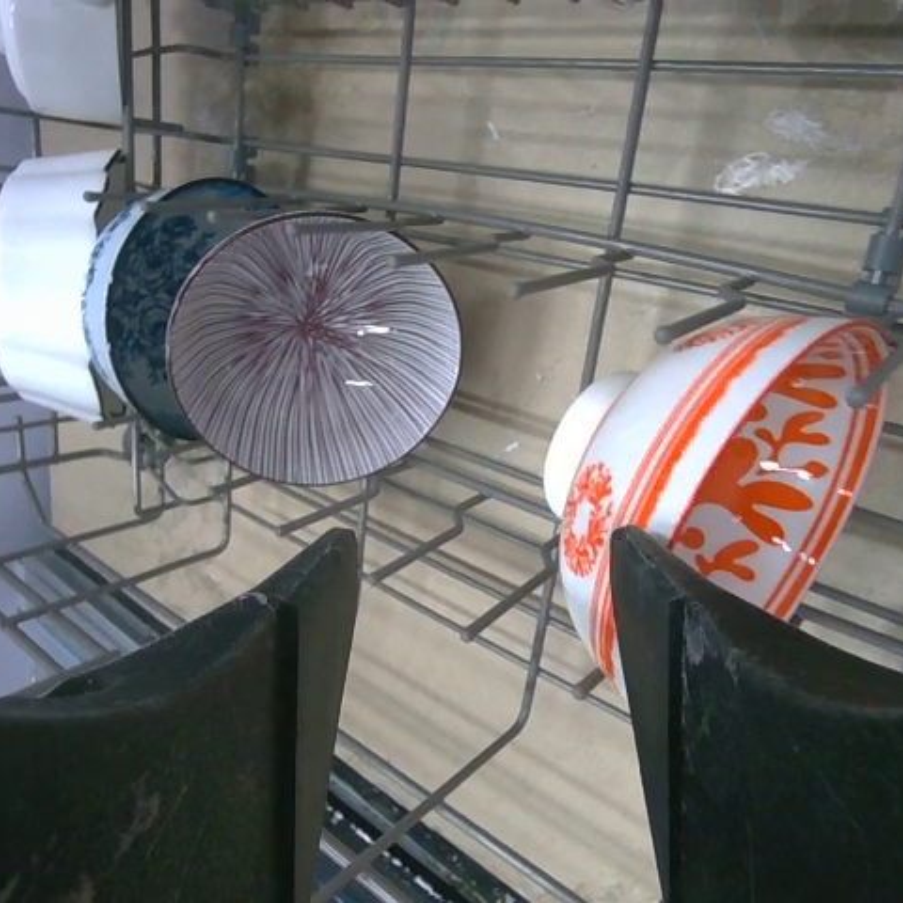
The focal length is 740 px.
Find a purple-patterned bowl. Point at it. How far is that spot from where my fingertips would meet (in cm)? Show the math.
Where the fingertips would meet: pixel (482, 540), depth ≈ 15.0 cm
Purple-patterned bowl: pixel (315, 352), depth ≈ 32.8 cm
Ahead = object depth − fingertip depth = 32.8 − 15.0 = 17.8 cm
Right of the fingertips ≈ -7.6 cm
Down from the fingertips ≈ -6.4 cm
Straight-line distance = √(ahead² + right² + down²) = √(17.8² + (-7.6)² + (-6.4)²) = 20.4 cm
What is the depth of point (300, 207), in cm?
39.9
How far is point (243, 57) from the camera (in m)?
0.37
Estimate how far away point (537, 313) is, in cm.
32.7
